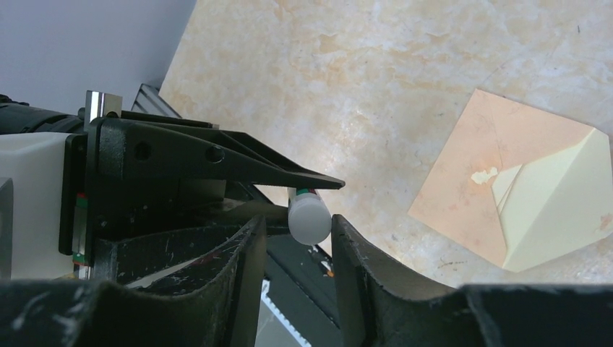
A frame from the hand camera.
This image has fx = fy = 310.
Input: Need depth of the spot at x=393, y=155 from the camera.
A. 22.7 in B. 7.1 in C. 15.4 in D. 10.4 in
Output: C
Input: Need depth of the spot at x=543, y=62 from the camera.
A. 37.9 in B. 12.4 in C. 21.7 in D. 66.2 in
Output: B
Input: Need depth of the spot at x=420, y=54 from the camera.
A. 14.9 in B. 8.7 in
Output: A
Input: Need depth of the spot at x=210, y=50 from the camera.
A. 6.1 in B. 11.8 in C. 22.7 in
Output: C
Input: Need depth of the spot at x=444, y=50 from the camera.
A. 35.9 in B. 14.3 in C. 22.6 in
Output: B
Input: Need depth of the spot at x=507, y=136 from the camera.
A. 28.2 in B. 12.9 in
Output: B
